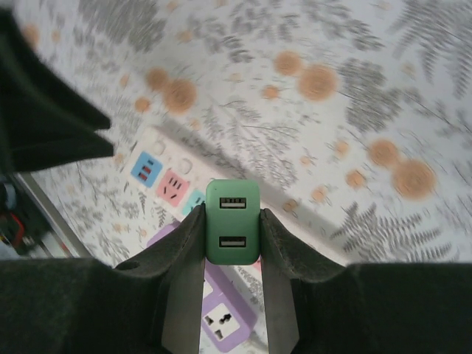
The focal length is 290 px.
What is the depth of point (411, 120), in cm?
30.3
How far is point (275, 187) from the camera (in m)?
0.34
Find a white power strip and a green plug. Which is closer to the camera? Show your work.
White power strip: pixel (163, 169), depth: about 35.0 cm
Green plug: pixel (231, 199), depth: about 13.3 cm
Depths: 13.3 < 35.0
Answer: green plug
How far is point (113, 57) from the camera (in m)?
0.41
